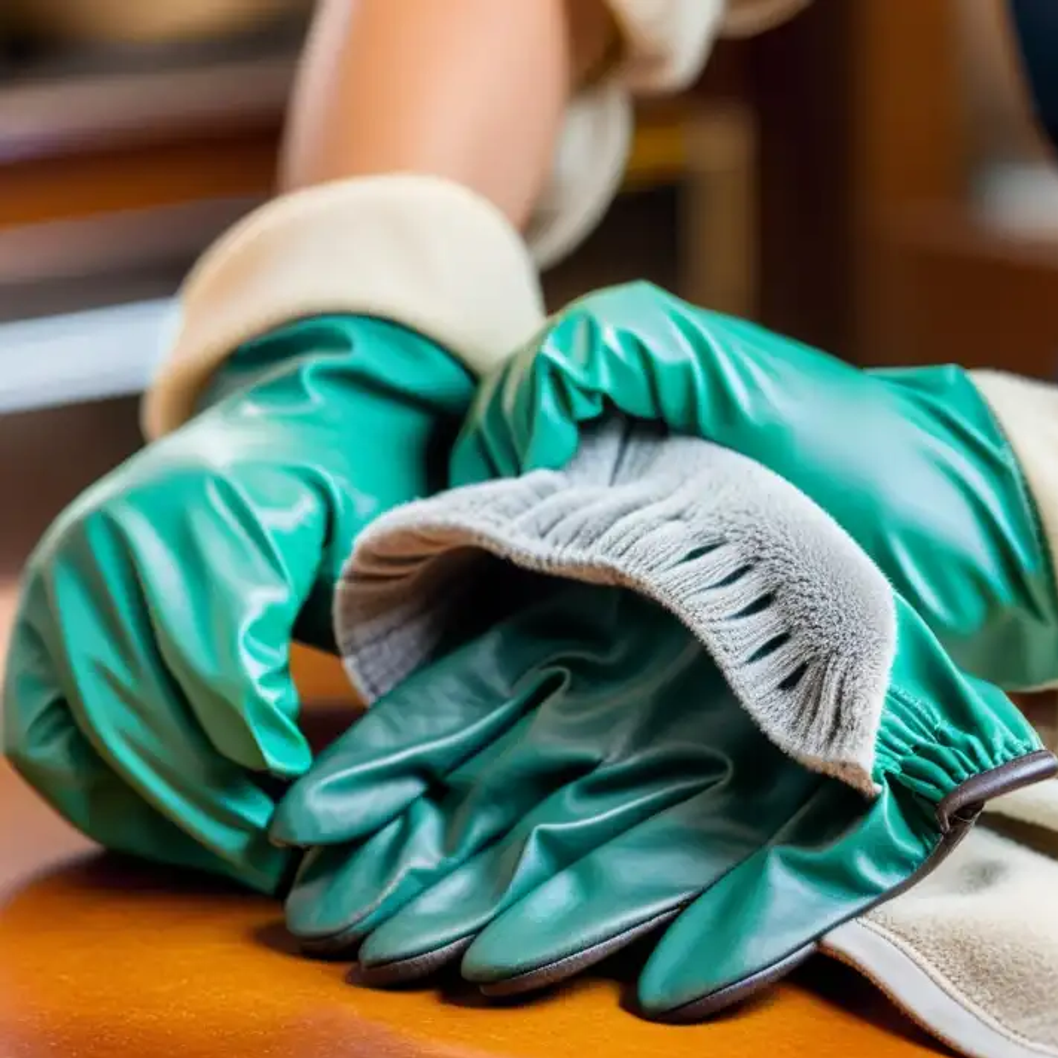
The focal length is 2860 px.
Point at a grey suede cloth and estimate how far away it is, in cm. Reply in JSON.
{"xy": [658, 552], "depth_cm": 63.9}
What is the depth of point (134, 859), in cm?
70.8
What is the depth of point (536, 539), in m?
0.651
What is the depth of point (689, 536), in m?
0.641
